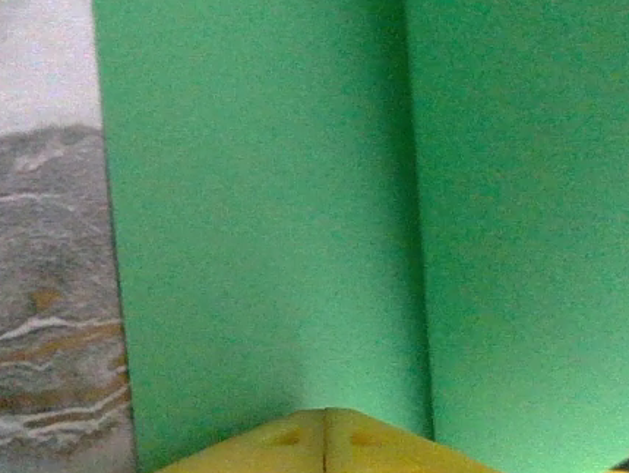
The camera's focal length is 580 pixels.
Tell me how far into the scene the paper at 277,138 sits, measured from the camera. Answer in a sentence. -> The distance from the camera to the paper at 277,138 is 7.2cm.
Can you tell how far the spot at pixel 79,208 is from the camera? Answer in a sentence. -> The camera is separated from the spot at pixel 79,208 by 6.1cm.
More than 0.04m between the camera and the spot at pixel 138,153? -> Yes
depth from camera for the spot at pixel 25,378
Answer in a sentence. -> Along the camera's viewing axis, the spot at pixel 25,378 is 6.2cm out.
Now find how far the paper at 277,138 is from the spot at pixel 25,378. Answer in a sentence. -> Going straight from the spot at pixel 25,378 to the paper at 277,138 covers 4.0cm.
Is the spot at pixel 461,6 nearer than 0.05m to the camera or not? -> No
